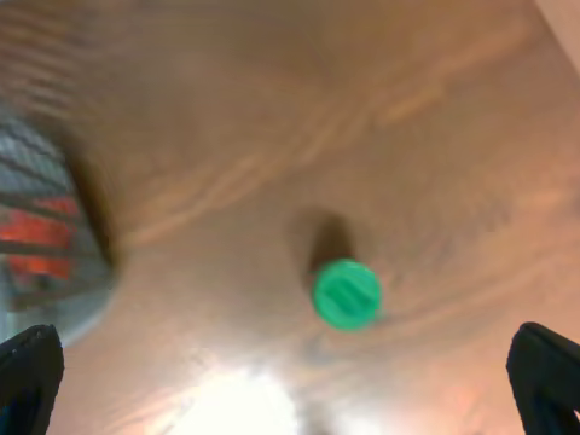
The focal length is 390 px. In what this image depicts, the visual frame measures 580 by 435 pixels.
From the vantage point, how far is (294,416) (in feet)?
1.46

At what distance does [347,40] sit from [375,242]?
25.6cm

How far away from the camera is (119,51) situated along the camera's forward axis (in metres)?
0.48

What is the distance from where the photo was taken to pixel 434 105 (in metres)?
0.49

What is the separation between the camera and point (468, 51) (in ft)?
1.64

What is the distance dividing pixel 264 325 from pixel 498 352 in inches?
11.10

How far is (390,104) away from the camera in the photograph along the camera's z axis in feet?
1.60

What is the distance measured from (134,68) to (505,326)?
54.8 centimetres

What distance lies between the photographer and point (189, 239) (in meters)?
0.46

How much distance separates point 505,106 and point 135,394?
0.56m

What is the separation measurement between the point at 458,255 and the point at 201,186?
0.32 meters

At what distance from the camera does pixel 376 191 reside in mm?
475

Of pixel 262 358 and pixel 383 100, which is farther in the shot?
pixel 383 100

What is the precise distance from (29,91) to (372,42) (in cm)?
42.3

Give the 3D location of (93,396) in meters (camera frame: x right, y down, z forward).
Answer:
(-0.219, 0.200, 0.437)

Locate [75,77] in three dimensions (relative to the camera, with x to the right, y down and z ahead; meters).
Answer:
(-0.259, -0.169, 0.472)

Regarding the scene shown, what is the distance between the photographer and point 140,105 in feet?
1.55

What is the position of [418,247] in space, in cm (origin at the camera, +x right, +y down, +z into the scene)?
(15.5, 3.6, 47.1)

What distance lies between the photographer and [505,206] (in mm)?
482

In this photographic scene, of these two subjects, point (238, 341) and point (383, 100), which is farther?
point (383, 100)
